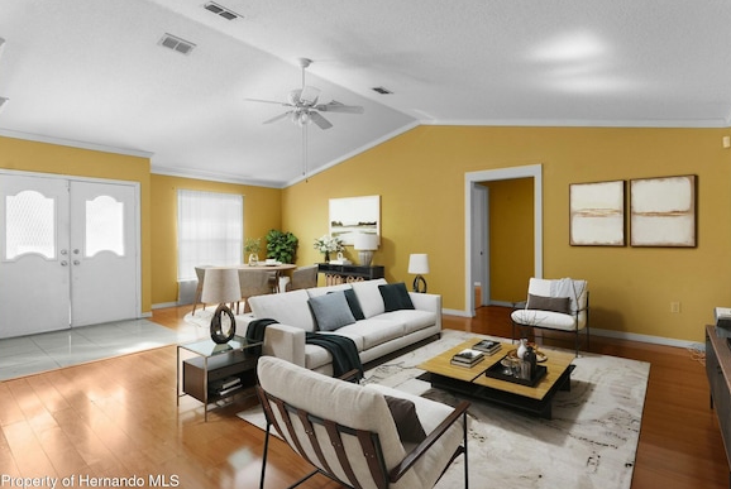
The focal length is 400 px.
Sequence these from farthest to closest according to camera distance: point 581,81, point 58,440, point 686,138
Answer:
point 686,138 → point 581,81 → point 58,440

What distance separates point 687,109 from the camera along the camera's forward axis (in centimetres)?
432

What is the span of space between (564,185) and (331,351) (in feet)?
13.8

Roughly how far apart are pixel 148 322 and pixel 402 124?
545 cm

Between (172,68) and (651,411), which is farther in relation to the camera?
(172,68)

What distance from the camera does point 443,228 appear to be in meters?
6.89

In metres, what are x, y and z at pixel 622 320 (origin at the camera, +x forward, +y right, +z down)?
(5.33, 3.36, 0.99)

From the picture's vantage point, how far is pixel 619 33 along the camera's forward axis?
272 cm

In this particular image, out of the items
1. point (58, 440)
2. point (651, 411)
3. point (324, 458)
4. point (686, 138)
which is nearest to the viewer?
point (324, 458)

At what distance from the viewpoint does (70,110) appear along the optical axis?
484 centimetres

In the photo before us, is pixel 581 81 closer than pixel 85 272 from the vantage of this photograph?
Yes

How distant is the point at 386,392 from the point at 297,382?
2.69ft

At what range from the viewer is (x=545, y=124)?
19.0 feet

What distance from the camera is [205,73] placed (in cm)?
452

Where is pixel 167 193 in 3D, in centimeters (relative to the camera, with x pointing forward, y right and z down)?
(753, -383, -98)

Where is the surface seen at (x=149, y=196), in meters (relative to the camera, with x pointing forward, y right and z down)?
(6.67, -3.70, -0.83)

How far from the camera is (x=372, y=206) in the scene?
25.7 feet

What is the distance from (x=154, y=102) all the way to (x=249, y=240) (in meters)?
4.25

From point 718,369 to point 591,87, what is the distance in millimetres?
2688

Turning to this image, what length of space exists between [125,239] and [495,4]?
6215 millimetres

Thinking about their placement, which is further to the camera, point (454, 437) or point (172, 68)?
point (172, 68)

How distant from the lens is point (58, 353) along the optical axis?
182 inches

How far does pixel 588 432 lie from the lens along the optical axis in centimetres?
286
